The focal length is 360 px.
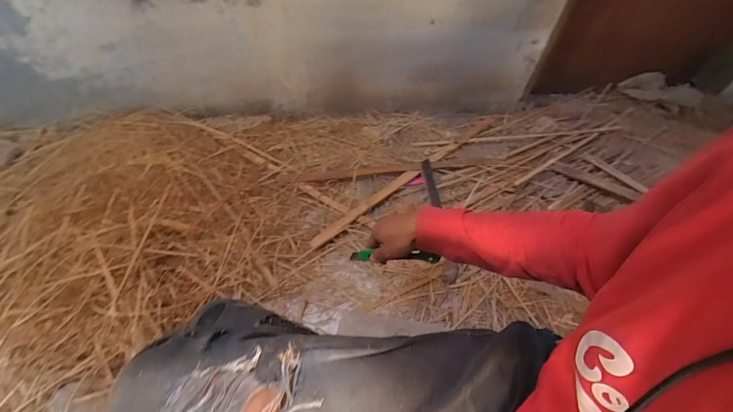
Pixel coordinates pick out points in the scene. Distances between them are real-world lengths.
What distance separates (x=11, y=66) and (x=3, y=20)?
0.14 m

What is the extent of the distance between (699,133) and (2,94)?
2323 mm

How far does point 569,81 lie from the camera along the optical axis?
1.35m

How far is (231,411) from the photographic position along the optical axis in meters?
0.29

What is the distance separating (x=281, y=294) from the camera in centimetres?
87.4

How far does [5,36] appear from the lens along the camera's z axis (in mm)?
963

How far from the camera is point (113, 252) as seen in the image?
2.623ft

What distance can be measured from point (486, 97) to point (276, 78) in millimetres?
732

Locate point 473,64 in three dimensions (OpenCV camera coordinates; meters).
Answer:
(0.354, -0.468, 1.190)

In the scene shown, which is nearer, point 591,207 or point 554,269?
point 554,269

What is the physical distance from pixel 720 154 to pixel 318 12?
39.28 inches

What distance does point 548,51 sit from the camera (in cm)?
115.2

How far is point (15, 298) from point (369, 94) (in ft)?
3.53

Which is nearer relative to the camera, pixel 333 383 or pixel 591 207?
pixel 333 383

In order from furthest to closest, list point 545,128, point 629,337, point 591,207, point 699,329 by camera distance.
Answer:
point 545,128 > point 591,207 > point 629,337 > point 699,329

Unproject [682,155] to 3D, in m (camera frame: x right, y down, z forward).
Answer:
(1.141, -0.182, 1.303)

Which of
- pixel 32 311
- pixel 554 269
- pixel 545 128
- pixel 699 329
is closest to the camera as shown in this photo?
pixel 699 329

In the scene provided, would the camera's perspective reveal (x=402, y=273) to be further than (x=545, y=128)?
No

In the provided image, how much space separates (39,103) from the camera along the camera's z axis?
1.11 metres

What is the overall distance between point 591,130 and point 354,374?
1345 millimetres

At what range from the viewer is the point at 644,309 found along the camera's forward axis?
10.85 inches

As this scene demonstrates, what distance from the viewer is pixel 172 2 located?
0.96 m

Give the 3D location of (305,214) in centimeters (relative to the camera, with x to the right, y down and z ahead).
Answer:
(-17.4, 2.4, 102.9)
